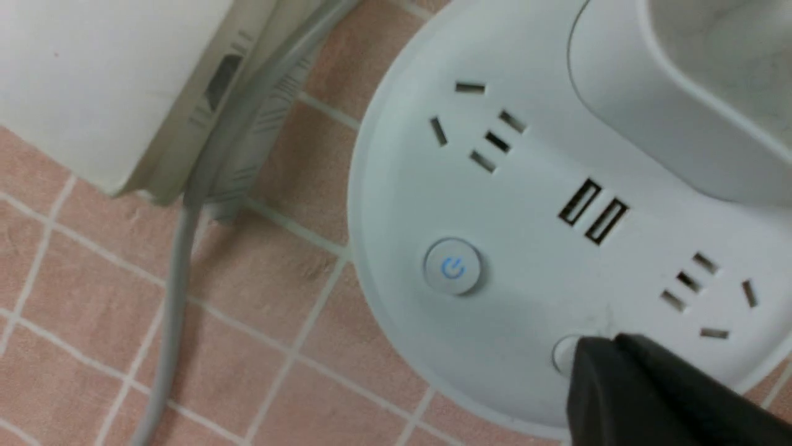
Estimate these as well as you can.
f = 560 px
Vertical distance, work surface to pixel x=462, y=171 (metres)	0.03
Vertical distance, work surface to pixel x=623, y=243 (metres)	0.03
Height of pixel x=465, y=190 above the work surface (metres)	0.03
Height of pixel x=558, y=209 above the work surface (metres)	0.03
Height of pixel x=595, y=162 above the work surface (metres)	0.03
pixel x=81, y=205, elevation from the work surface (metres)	0.00
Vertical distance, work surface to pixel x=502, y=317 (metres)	0.03
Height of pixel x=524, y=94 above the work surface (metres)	0.03
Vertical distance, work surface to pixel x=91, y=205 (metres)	0.00
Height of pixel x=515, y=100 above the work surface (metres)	0.03
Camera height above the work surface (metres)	0.19
